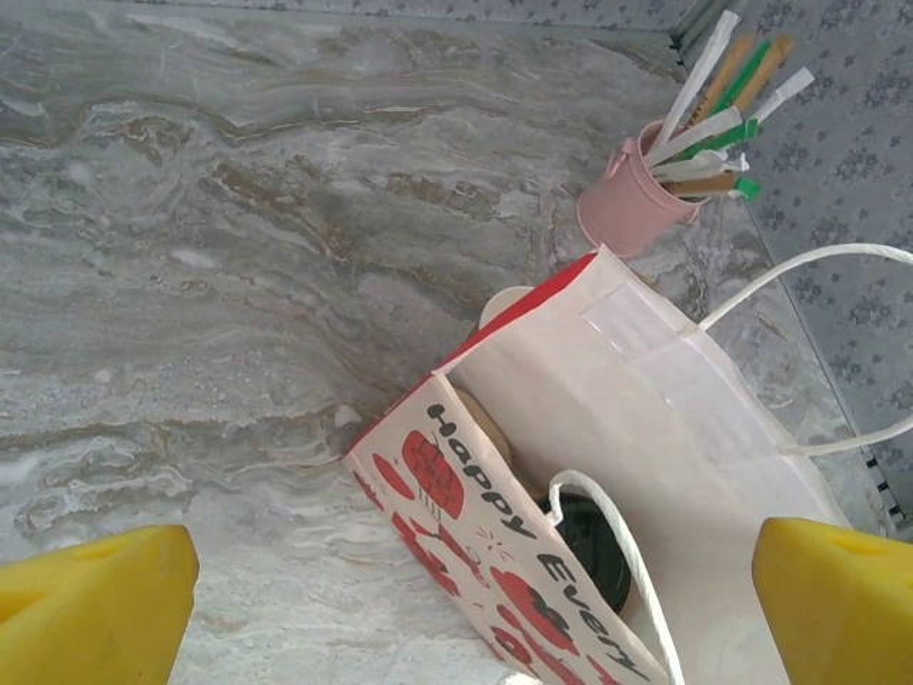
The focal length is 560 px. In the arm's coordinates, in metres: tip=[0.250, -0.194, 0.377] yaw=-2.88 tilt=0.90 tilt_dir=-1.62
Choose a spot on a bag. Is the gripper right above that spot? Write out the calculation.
Bag: at (604, 386)
Where the gripper would land: (289, 568)
Error right in the image ≈ 0.157 m
Error up in the image ≈ 0.104 m
Image right, in the arm's axes = (cos(yaw), sin(yaw)) = (cos(-2.88), sin(-2.88)) = (-0.966, -0.259)
Image up, in the arm's axes = (-sin(yaw), cos(yaw)) = (0.259, -0.966)
Move = error right * image right + error up * image up = 0.157 * (-0.966, -0.259) + 0.104 * (0.259, -0.966) = (-0.125, -0.141) m
New position = tip + move = (0.250, -0.194) + (-0.125, -0.141) = (0.125, -0.335) m
Distance to move = sqrt((-0.125)^2 + (-0.141)^2) = 0.188 m
Lined up (within 0.02 m)? 0.188 >= 0.02, so no
